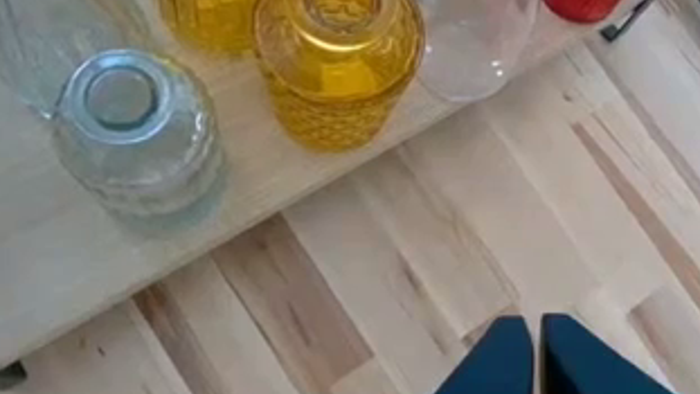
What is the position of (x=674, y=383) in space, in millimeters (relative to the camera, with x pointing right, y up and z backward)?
(191, -110, -404)

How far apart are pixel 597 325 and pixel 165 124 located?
26.8 centimetres

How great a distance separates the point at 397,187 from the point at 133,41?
158mm

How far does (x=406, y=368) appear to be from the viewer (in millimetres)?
397

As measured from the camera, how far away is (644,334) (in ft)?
1.350

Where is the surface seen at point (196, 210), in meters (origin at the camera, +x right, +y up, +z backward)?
(-0.068, -0.007, -0.348)

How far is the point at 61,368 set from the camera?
0.387 m

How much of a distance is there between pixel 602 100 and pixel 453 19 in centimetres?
14.9

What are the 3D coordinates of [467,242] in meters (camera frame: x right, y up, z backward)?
(0.069, -0.026, -0.421)

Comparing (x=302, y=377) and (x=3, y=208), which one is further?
(x=302, y=377)

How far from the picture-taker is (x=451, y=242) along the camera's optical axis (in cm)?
42.0

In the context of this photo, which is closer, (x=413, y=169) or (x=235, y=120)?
(x=235, y=120)

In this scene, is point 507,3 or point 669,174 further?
point 669,174

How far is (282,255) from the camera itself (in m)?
0.411

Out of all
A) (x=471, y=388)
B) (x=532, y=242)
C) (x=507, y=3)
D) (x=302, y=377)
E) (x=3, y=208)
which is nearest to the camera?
(x=471, y=388)

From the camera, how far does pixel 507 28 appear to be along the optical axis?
0.350 m

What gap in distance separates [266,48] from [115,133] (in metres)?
0.069

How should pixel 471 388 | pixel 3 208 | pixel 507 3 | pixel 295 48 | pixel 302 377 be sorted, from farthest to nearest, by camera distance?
1. pixel 302 377
2. pixel 3 208
3. pixel 507 3
4. pixel 295 48
5. pixel 471 388

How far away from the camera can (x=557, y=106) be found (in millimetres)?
450

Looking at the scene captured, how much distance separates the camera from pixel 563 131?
1.462 ft

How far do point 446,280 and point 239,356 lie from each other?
119 millimetres

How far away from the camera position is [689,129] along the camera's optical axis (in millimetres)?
453

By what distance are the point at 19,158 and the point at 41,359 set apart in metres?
0.100
